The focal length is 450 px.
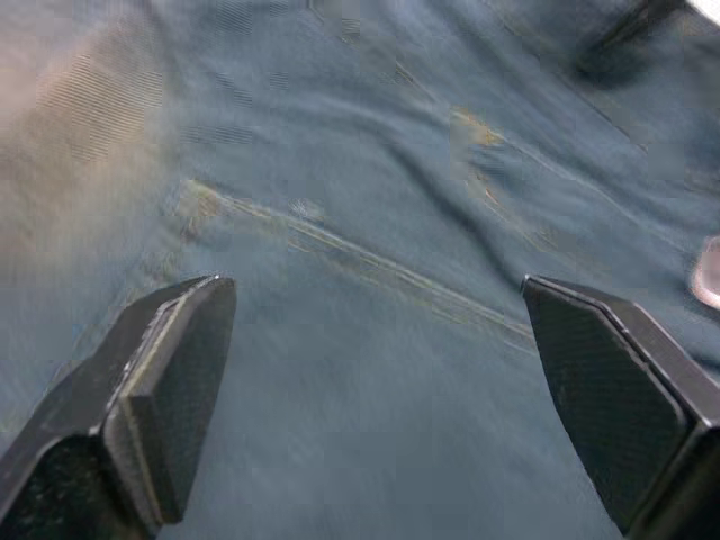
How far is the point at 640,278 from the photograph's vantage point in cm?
20.3

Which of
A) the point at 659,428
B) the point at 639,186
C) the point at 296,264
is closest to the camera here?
the point at 659,428

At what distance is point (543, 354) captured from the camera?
0.092m

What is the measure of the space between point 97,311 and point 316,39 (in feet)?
0.465

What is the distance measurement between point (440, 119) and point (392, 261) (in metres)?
0.077

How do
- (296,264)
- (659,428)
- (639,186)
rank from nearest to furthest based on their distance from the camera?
(659,428)
(296,264)
(639,186)

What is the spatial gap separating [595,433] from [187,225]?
135 millimetres

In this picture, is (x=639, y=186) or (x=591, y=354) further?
(x=639, y=186)

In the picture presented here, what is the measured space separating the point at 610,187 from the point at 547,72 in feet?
0.216

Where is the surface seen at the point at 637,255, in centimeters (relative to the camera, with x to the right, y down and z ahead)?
(12.9, -0.6, 20.5)

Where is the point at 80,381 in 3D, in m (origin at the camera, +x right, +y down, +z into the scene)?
(-0.038, 0.016, 0.060)

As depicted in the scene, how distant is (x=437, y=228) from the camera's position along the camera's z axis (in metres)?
0.183

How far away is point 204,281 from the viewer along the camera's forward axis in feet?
0.301

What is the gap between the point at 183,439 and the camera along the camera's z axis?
0.070m

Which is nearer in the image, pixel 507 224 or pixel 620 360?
pixel 620 360

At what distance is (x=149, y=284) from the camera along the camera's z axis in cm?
14.2

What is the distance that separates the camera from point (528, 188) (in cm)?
20.2

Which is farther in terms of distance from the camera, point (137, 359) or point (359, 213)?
point (359, 213)

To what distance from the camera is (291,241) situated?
0.162 meters

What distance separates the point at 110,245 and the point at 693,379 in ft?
0.500

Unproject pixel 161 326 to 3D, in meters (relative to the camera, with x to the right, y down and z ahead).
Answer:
(-0.031, 0.009, 0.069)

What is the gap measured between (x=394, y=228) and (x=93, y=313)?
108 mm

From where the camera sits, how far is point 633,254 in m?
0.205
